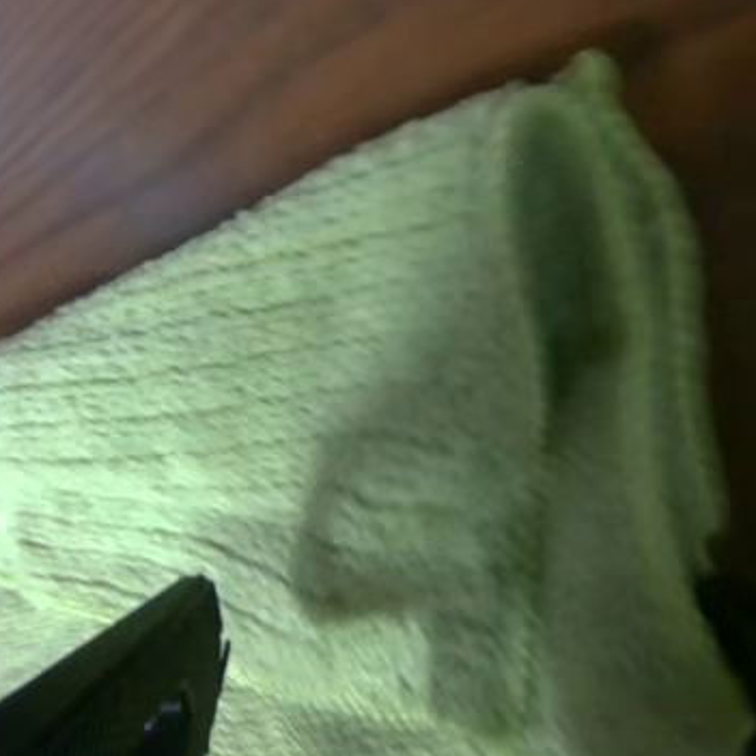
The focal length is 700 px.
By how much should the gripper move forward to bring its tips level with the green terry cloth located at <360, 416>? A rough figure will do.
3 cm forward.
Identify whether the green terry cloth located at <360, 416> is left or right of the gripper in the image.
Should be left.
Given the wrist camera frame, should the end effector be moved up or down to point directly at the green terry cloth located at <360, 416>?
Looks like up.
